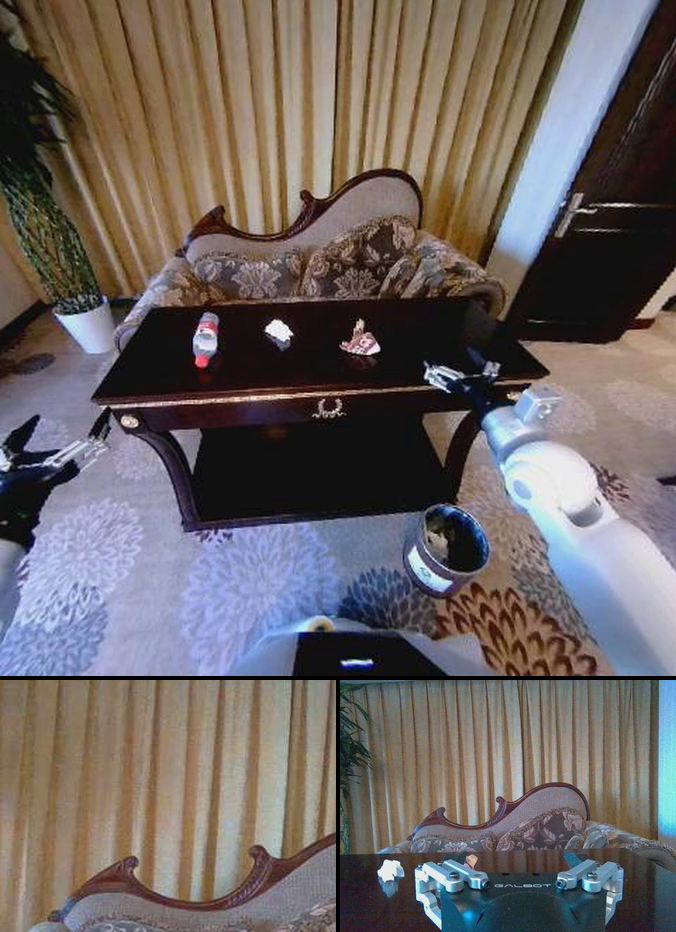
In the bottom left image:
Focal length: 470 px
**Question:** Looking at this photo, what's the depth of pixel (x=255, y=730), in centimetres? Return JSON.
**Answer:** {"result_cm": 263.5}

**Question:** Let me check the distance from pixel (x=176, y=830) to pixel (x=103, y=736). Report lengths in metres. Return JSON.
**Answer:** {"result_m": 0.656}

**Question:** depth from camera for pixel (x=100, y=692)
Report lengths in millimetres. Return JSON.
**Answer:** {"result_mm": 2591}

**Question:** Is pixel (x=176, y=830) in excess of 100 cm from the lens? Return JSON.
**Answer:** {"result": true}

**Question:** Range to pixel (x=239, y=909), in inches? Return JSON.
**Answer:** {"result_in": 79.6}

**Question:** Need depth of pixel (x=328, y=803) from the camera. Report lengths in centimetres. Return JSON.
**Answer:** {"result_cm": 269.5}

